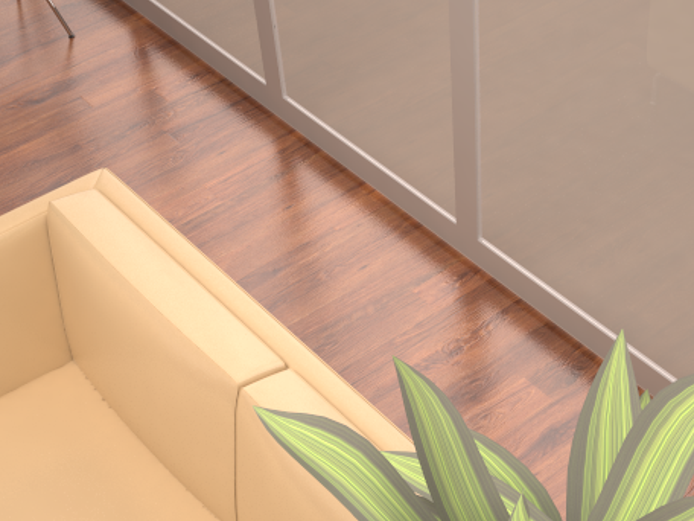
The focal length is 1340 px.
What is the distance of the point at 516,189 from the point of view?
12.4ft

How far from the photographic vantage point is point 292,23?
4411 mm

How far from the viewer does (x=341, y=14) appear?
4129 mm

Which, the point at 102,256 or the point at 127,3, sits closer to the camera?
the point at 102,256

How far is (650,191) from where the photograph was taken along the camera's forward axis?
10.8 ft

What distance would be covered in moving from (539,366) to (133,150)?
1.74 metres

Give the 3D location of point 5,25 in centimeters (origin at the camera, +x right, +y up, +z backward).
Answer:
(-134, 92, -544)

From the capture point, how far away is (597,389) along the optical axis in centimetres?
116

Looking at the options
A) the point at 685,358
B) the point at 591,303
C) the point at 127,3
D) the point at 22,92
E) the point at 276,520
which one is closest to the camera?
the point at 276,520

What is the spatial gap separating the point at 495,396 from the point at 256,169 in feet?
4.34

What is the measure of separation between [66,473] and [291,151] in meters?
1.84

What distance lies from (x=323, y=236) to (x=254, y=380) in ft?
5.32

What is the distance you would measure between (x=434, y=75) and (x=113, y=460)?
4.77 feet

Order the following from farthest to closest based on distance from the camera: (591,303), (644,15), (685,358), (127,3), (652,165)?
(127,3) → (591,303) → (685,358) → (652,165) → (644,15)

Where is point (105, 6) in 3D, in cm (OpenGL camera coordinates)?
(-96, 101, -549)

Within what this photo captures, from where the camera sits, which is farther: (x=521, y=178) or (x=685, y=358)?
(x=521, y=178)

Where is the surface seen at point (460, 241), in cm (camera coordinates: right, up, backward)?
(35, 6, -416)

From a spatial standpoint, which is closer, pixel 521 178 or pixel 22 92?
pixel 521 178

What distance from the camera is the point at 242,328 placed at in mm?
2859

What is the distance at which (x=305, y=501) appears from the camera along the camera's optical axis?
8.42 ft

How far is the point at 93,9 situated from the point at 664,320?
2948mm

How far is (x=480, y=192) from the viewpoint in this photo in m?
3.94

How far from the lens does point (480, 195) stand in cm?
395
